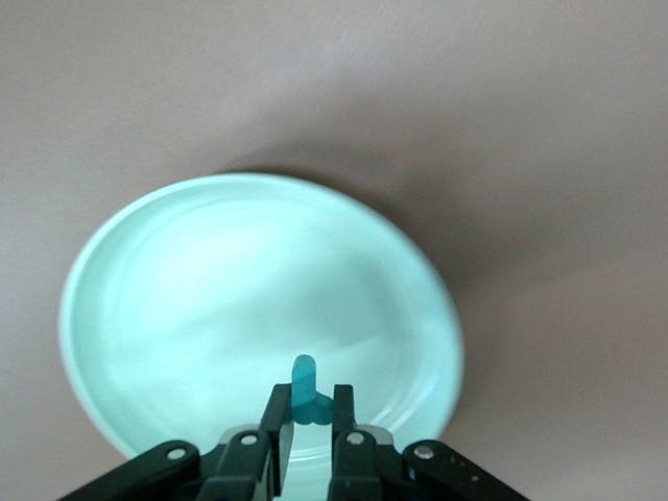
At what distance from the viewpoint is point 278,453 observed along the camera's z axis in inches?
5.04

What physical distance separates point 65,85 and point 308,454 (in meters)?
0.23

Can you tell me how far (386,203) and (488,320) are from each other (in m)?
0.09

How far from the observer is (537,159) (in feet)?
0.60

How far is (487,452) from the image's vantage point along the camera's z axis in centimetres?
24.6

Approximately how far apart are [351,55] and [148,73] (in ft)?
0.30

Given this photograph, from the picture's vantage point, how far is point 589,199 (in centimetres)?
18.9

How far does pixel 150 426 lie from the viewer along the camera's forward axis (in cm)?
23.3

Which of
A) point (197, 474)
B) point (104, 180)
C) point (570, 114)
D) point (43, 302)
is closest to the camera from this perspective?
point (197, 474)

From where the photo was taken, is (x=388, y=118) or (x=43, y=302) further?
(x=43, y=302)

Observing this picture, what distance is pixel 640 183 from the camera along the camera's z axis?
0.608 ft

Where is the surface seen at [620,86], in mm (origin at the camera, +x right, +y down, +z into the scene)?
(121, -72, 172)

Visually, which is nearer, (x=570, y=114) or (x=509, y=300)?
(x=570, y=114)

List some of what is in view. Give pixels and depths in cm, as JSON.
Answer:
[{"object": "small teal letter", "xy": [306, 390], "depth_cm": 15.4}]

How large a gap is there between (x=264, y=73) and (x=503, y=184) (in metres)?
0.12

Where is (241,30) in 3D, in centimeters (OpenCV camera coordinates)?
(-4.1, -9.6, 17.2)

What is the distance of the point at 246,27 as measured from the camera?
17.2 cm

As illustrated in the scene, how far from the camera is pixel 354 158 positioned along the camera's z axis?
0.19m
